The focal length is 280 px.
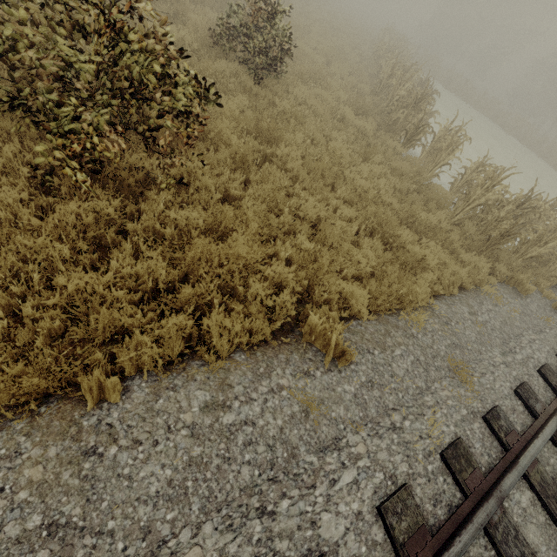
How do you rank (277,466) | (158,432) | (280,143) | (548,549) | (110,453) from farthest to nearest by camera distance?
(280,143) → (548,549) → (277,466) → (158,432) → (110,453)

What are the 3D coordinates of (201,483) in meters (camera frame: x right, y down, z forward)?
(-0.59, 1.58, 2.15)

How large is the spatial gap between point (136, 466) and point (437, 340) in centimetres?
418

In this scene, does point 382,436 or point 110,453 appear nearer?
point 110,453

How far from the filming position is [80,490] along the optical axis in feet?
6.15

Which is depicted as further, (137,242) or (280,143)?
(280,143)

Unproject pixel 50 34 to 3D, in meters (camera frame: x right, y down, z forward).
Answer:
(-2.46, -2.62, 2.99)

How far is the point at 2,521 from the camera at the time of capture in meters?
1.67

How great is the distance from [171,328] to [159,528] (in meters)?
1.59

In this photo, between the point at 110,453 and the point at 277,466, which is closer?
the point at 110,453

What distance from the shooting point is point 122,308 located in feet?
9.99

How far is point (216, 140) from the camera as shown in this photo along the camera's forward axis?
5309mm

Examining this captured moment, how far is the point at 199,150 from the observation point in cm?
510

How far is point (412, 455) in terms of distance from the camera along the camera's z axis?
9.33ft

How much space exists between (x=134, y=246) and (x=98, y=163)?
107 cm

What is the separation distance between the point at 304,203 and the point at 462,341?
142 inches

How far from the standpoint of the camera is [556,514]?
3059mm

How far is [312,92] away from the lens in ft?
31.8

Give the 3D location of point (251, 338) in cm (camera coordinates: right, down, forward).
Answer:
(-32, 71, 333)

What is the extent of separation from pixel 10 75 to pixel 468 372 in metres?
6.97

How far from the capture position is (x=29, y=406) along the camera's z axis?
2256 mm

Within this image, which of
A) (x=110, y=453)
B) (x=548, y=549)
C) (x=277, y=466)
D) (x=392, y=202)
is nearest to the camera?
(x=110, y=453)
